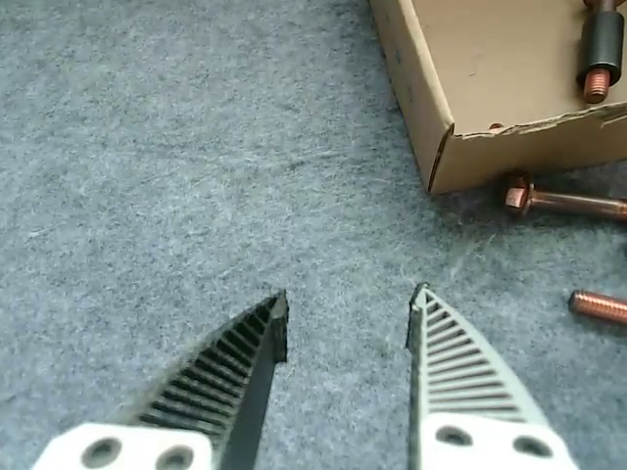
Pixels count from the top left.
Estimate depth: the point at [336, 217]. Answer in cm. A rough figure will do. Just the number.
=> 21
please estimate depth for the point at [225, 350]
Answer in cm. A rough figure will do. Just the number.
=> 10
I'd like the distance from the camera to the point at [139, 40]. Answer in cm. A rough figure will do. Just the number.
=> 27
